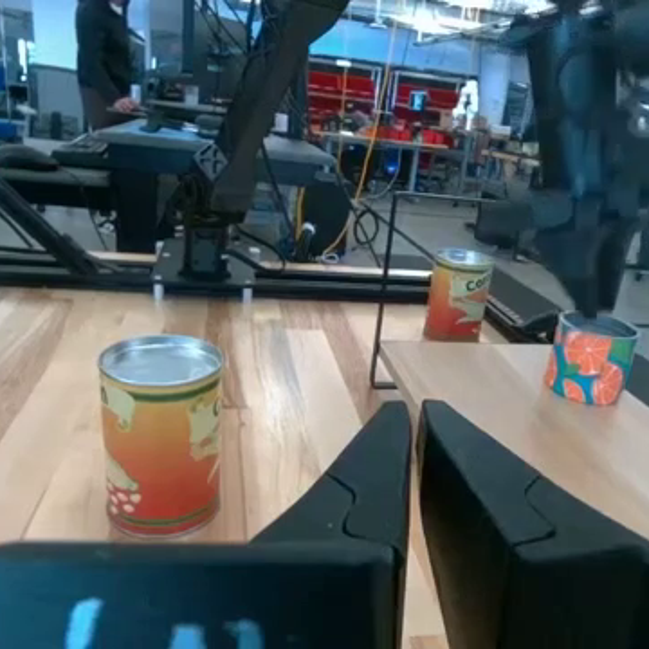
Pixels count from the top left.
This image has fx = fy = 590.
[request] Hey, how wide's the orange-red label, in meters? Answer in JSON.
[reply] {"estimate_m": 0.057}
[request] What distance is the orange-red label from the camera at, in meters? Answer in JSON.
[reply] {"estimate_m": 0.455}
